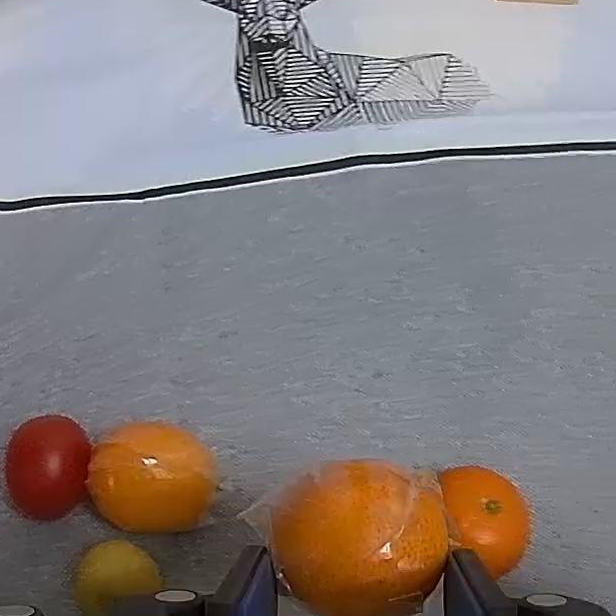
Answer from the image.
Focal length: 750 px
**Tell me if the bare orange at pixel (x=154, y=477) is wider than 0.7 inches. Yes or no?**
yes

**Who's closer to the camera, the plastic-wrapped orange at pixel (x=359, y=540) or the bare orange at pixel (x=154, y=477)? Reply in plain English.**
Between the plastic-wrapped orange at pixel (x=359, y=540) and the bare orange at pixel (x=154, y=477), the one closer to the camera is the plastic-wrapped orange.

